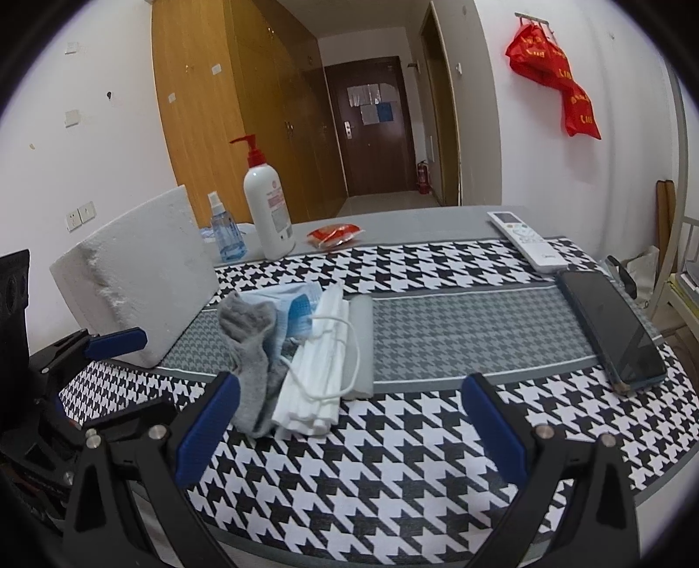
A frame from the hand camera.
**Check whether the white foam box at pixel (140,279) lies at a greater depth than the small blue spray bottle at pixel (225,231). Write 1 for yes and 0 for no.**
0

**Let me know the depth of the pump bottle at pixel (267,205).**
Estimated at 35.8 cm.

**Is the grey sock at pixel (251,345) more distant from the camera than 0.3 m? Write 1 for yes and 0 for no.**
0

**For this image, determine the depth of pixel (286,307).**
It's 18.5 cm away.

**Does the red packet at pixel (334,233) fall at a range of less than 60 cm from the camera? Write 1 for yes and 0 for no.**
1

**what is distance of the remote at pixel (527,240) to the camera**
It's about 28.7 cm away.

